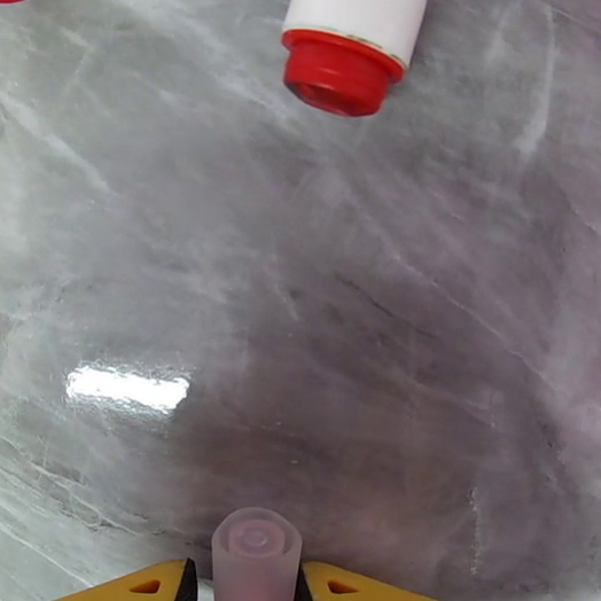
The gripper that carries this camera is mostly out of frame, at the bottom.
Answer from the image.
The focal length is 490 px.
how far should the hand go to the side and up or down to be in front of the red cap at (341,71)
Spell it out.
right: one centimetre, up: nine centimetres
